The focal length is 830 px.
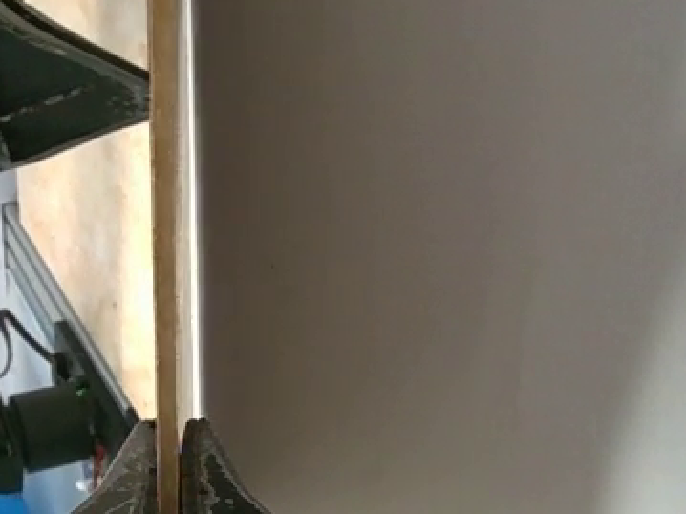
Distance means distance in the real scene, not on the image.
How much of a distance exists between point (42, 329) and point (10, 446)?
0.20m

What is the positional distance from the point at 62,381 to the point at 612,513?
528 millimetres

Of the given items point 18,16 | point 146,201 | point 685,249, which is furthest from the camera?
point 146,201

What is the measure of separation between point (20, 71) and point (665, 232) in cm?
27.6

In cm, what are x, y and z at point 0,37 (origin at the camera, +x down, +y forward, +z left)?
(-9.6, 34.5, 14.8)

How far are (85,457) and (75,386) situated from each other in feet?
0.18

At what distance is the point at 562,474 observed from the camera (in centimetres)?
22.9

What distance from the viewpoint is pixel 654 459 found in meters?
0.21

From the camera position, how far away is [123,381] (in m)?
0.58

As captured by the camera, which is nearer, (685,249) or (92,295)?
(685,249)

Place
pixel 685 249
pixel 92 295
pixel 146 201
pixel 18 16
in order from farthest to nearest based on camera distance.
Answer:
pixel 92 295
pixel 146 201
pixel 18 16
pixel 685 249

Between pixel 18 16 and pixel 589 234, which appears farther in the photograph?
pixel 18 16

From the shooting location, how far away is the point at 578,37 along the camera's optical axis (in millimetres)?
206

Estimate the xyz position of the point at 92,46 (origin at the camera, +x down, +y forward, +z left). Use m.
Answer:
(-0.099, 0.381, 0.118)

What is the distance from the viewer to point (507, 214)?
229 millimetres

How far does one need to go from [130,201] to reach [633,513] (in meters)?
0.36

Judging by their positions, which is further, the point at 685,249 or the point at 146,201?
the point at 146,201

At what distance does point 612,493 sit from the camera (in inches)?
8.58

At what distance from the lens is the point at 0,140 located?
1.179 feet

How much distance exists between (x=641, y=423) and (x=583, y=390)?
0.02 metres

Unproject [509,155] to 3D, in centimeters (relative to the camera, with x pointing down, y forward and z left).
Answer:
(-2.6, 22.6, -4.1)

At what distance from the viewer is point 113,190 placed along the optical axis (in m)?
0.52

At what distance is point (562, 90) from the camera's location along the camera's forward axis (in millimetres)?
211
